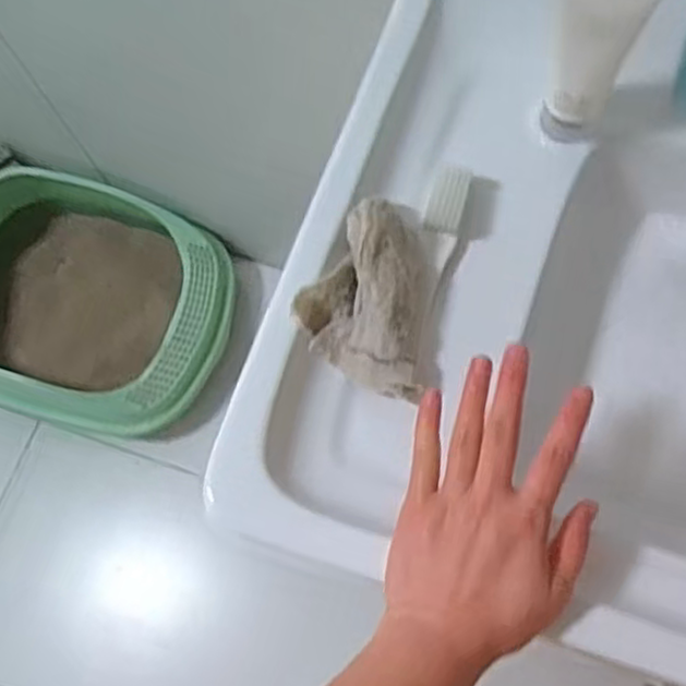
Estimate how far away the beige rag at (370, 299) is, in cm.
50.5
